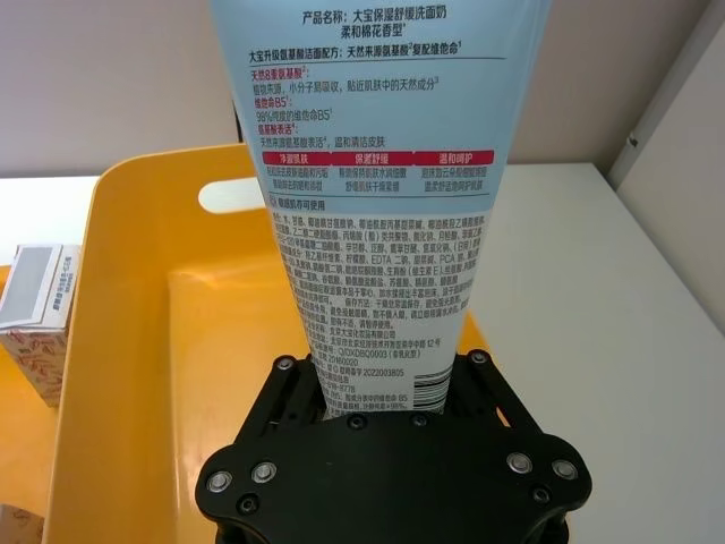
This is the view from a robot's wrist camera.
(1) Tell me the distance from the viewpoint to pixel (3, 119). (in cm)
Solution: Looks like 39.4 cm.
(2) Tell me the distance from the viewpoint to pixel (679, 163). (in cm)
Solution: Looks like 44.2 cm.
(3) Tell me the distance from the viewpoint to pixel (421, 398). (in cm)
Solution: Looks like 12.3 cm.
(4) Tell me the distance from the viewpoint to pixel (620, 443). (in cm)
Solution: Looks like 33.9 cm.
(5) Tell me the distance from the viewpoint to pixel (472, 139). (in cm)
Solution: Looks like 7.9 cm.
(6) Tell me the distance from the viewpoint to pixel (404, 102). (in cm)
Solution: Looks like 7.5 cm.
